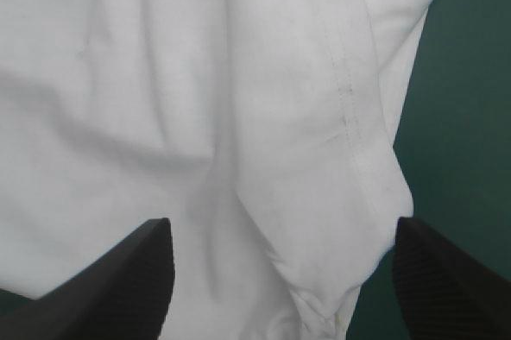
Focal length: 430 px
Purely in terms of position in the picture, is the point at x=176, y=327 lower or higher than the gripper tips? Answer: Lower
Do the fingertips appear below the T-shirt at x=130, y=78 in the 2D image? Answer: Yes
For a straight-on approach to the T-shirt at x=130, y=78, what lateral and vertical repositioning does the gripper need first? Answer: Left: 0.085 metres, up: 0.017 metres
